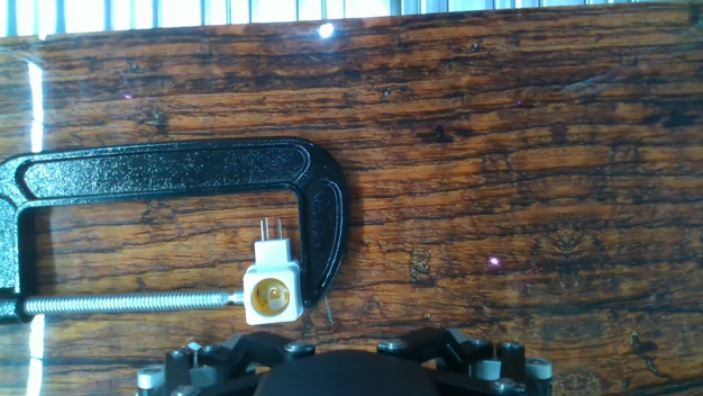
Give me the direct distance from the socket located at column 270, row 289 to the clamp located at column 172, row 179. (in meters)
0.120 meters
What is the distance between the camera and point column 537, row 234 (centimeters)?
42.8 centimeters
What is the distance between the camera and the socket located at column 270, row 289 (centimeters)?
39.3 centimeters
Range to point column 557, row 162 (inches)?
16.8 inches
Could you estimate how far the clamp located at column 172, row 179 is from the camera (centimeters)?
41.2 centimeters
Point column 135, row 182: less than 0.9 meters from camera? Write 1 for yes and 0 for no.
1
